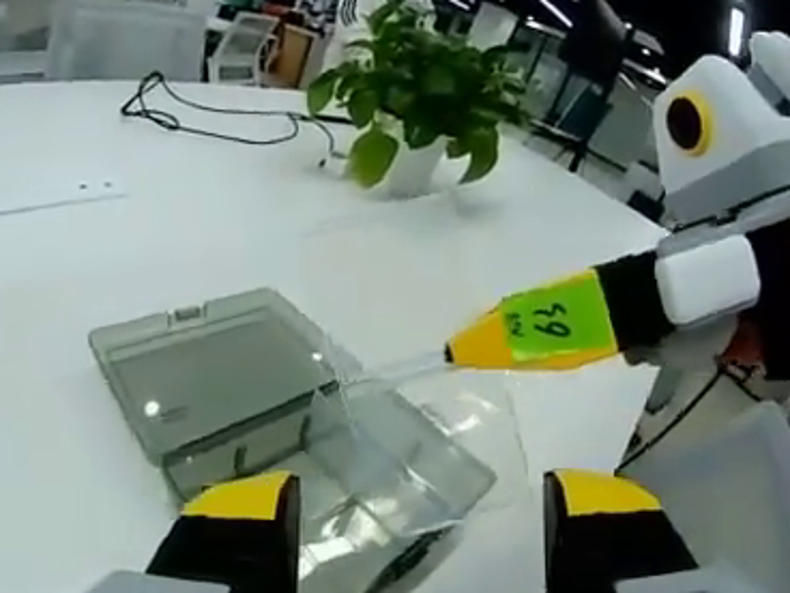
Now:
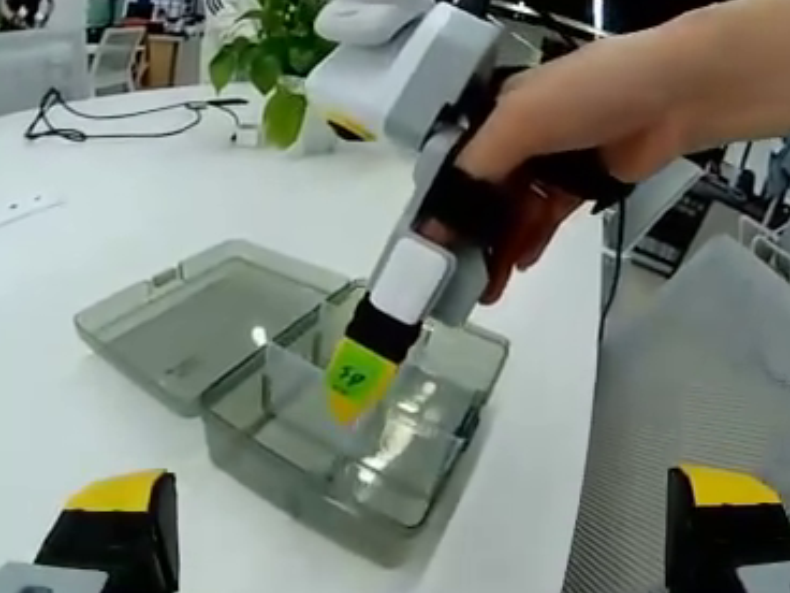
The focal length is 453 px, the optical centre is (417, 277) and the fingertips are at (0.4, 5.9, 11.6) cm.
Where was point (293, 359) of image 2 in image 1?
[276, 436]
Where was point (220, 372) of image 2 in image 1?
[207, 430]
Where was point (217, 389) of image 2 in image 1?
[195, 447]
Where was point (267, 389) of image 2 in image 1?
[240, 460]
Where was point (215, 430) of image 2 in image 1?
[170, 487]
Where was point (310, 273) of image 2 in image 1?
[325, 347]
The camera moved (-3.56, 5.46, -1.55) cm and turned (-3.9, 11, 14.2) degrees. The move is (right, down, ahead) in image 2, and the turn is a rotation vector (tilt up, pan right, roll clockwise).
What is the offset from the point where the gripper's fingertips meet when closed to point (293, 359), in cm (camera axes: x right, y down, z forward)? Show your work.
Match in image 1: (276, 436)
Lens distortion: too large to triangulate
Estimated depth ≈ 22.0 cm
Right of the camera ≈ -6.3 cm
Down from the camera ≈ 4.2 cm
Offset = (right, down, depth) - fingertips = (-6.3, 4.2, 22.0) - (0.4, 5.9, 11.6) = (-6.7, -1.7, 10.4) cm
Between the fingers? no
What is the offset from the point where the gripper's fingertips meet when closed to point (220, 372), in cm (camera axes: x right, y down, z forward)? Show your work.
Match in image 1: (207, 430)
Lens distortion: too large to triangulate
Estimated depth ≈ 22.3 cm
Right of the camera ≈ -10.6 cm
Down from the camera ≈ 5.1 cm
Offset = (right, down, depth) - fingertips = (-10.6, 5.1, 22.3) - (0.4, 5.9, 11.6) = (-11.0, -0.8, 10.7) cm
Between the fingers? no
